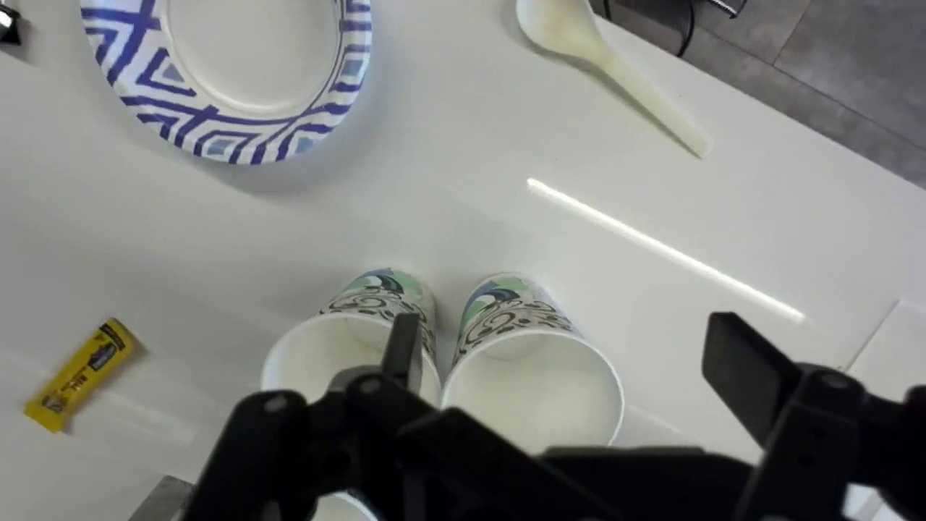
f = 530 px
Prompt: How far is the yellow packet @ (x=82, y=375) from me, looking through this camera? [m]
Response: 0.373 m.

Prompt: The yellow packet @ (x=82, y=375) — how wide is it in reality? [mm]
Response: 28 mm.

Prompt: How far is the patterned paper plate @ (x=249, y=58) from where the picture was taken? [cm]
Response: 30.8 cm.

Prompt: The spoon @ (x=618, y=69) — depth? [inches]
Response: 11.9 in.

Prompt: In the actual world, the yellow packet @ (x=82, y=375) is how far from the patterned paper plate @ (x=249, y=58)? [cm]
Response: 25.4 cm.

